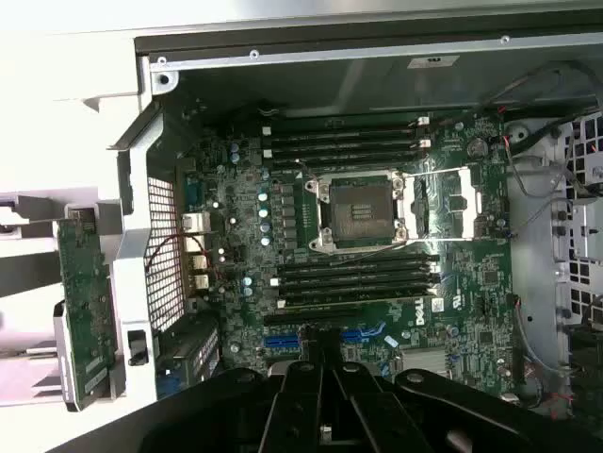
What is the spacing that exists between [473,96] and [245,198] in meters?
0.223

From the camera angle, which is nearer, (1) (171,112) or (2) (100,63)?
(2) (100,63)

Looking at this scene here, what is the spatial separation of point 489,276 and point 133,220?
1.041ft

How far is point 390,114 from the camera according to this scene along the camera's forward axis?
0.348m

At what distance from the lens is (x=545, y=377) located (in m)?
0.360

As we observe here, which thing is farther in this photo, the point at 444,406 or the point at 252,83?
the point at 252,83

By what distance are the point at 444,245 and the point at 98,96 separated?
0.304m

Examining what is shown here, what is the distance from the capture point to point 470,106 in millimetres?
349

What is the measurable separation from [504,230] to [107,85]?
0.346 m

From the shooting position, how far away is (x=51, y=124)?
14.25 inches

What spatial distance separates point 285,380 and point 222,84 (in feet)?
0.689

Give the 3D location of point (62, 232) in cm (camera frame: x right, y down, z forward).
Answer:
(-18.5, 0.1, 28.5)

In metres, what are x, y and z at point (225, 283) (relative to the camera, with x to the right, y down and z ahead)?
(-0.071, 0.050, 0.351)

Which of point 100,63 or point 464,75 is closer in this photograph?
point 100,63

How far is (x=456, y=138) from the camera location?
0.351 metres

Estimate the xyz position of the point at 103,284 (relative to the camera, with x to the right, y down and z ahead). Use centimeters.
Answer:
(-18.0, 4.9, 33.6)

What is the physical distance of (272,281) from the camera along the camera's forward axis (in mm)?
334

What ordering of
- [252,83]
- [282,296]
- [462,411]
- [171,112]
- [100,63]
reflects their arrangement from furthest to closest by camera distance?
1. [282,296]
2. [252,83]
3. [171,112]
4. [100,63]
5. [462,411]

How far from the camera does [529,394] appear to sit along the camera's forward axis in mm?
360

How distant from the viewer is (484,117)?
13.85 inches

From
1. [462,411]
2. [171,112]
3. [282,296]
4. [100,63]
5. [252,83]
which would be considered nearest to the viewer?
[462,411]

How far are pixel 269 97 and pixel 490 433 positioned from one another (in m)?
0.270

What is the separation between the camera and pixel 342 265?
35.3cm
